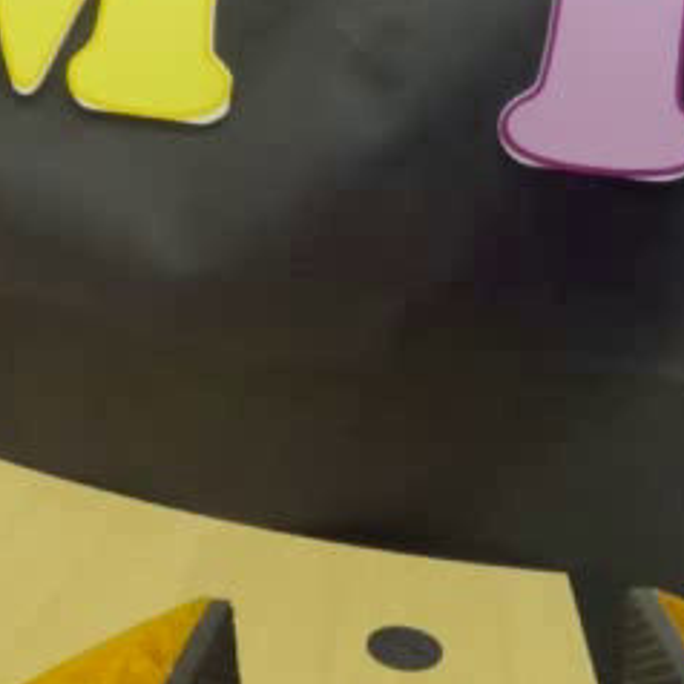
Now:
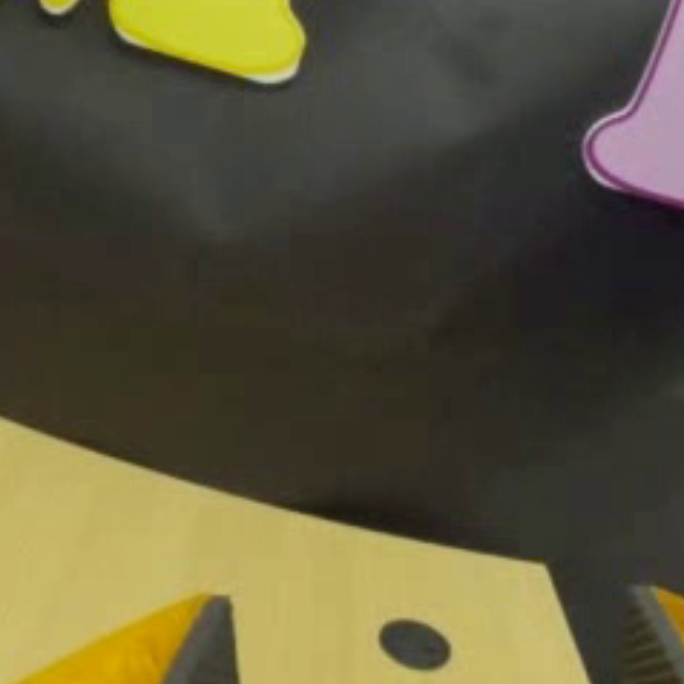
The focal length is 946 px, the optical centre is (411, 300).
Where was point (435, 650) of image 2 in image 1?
[425, 653]
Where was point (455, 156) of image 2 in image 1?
[390, 163]
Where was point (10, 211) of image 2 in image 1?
[11, 273]
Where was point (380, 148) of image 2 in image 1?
[310, 164]
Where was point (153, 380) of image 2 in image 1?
[160, 415]
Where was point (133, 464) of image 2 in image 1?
[154, 497]
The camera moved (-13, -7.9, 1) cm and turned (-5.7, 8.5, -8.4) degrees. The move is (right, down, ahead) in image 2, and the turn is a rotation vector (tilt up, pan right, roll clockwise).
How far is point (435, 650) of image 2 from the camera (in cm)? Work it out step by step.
In image 1: (425, 653)
Lens distortion: too large to triangulate
Estimated depth ≈ 64.5 cm
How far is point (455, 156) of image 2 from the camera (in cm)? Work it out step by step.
In image 1: (390, 163)
Lens distortion: too large to triangulate
Estimated depth ≈ 68.1 cm
